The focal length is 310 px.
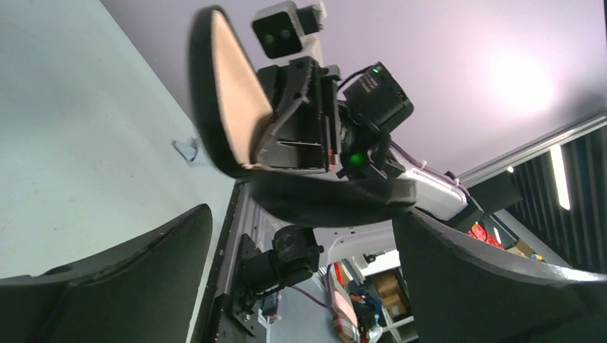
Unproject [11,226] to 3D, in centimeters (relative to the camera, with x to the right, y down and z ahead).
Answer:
(-24.7, 4.5, 25.7)

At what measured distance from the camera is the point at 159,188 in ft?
1.52

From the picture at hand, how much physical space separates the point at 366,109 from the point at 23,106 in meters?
0.36

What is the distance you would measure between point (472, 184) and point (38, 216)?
3.211ft

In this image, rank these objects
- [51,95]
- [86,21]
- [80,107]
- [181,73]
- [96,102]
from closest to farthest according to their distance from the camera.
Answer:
[51,95] < [80,107] < [96,102] < [86,21] < [181,73]

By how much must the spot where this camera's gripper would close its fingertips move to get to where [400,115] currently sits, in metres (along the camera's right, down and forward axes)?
(0.109, -0.082, 0.197)

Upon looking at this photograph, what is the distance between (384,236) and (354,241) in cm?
5.3

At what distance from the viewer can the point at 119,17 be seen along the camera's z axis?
2.026 feet

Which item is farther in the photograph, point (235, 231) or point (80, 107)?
point (235, 231)

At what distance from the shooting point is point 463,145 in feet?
2.75

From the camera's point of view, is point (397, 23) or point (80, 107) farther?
point (397, 23)

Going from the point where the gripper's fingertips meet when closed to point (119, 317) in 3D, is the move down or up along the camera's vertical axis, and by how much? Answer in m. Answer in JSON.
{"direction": "down", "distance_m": 0.018}

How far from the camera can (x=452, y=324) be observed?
0.292 ft

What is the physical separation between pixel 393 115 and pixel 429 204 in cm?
19.9

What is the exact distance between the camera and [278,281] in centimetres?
53.0

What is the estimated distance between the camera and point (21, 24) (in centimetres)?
36.9

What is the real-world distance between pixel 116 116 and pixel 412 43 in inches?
24.51

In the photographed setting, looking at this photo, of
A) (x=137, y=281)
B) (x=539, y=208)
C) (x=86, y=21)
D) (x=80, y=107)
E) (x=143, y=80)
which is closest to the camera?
(x=137, y=281)

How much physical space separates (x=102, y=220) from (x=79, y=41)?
29.6 cm

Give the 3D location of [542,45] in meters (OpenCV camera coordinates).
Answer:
(0.571, -0.307, 0.734)

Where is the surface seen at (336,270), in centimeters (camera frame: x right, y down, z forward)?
(11.4, 35.4, 110.9)

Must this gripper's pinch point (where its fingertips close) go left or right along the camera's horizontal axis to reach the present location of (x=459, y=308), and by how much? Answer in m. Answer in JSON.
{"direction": "right", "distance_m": 0.045}

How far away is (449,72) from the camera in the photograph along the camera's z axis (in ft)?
2.44

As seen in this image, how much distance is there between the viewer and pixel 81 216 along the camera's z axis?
0.32m

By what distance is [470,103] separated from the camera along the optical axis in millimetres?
786

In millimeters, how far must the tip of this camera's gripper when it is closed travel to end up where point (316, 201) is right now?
60

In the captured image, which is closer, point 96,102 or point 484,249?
point 484,249
